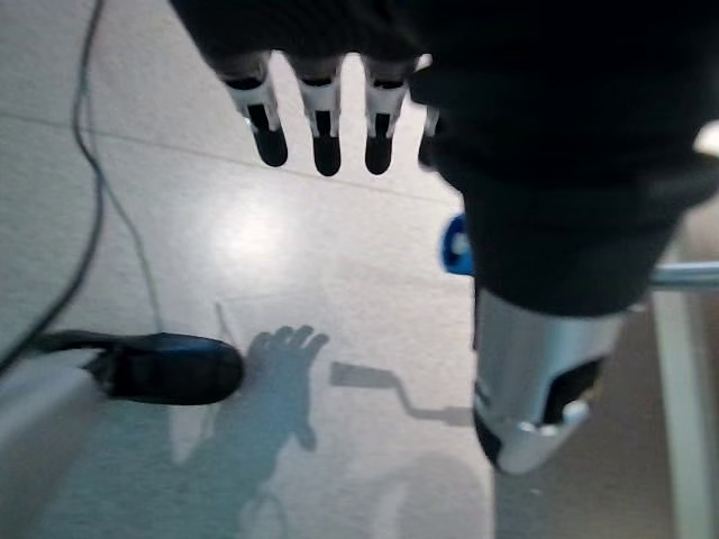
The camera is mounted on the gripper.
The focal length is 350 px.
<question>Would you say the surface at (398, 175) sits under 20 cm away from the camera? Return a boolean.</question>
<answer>false</answer>
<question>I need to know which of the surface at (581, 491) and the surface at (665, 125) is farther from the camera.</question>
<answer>the surface at (581, 491)</answer>
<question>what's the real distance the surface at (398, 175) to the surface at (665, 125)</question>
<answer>47.7 cm</answer>
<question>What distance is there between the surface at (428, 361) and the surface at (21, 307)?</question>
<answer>44.8 cm</answer>
